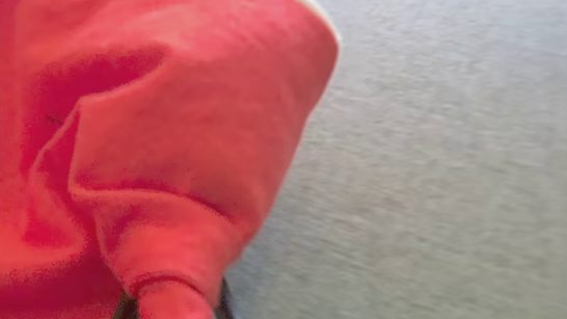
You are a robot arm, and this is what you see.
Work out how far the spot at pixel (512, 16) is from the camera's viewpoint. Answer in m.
About 0.234 meters

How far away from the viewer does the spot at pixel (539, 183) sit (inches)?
About 6.4 inches

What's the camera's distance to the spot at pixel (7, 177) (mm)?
About 111 millimeters

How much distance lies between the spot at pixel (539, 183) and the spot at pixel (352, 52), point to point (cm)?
About 7.8 centimeters

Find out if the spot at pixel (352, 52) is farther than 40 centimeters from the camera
Nope

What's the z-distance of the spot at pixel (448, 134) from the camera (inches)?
About 6.9 inches

